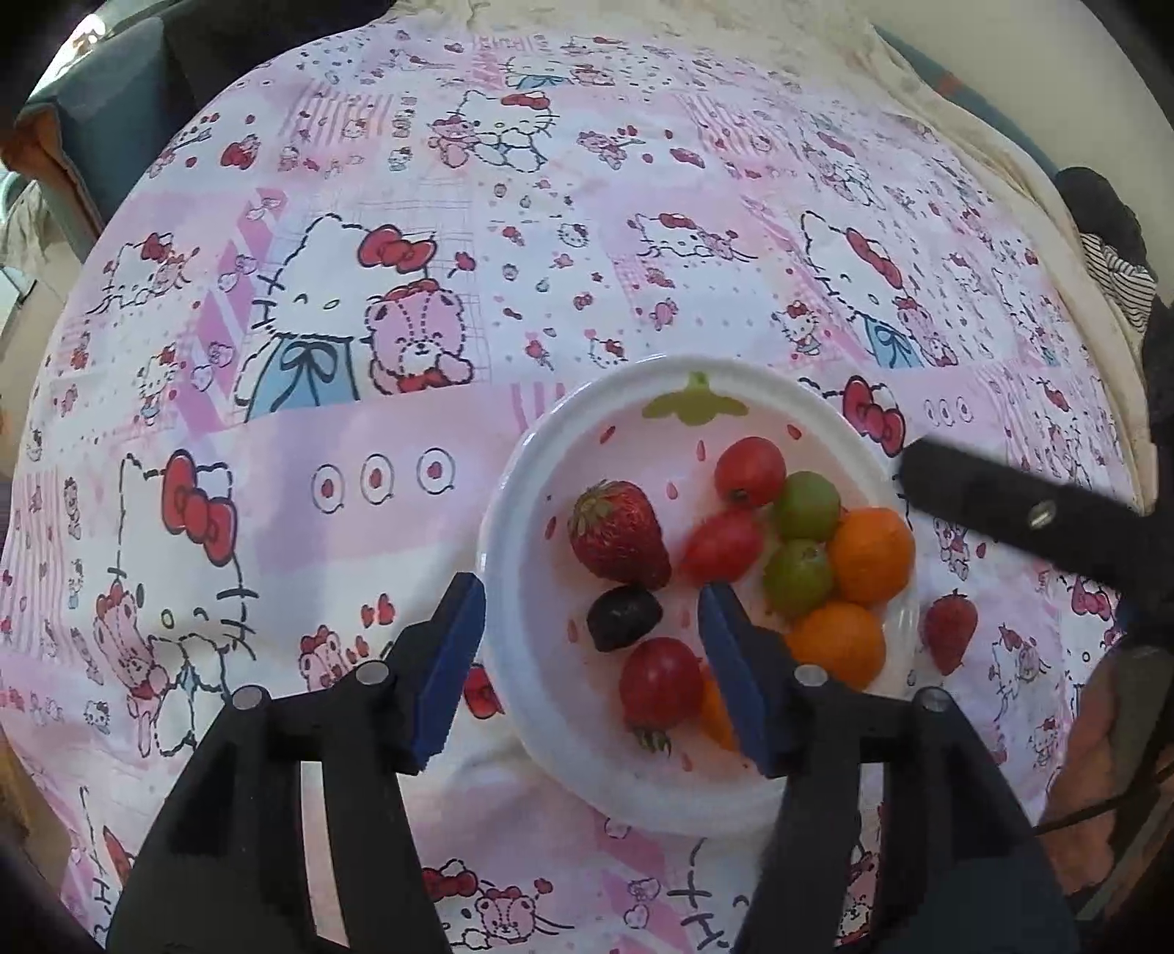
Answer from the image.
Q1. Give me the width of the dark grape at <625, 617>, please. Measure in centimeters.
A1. 2.6 cm

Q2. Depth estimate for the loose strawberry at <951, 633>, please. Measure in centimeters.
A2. 16.1 cm

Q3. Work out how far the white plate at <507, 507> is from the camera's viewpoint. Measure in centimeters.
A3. 15.3 cm

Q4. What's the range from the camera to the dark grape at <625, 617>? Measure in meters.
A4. 0.151 m

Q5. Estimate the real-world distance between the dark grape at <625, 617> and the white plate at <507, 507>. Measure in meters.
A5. 0.056 m

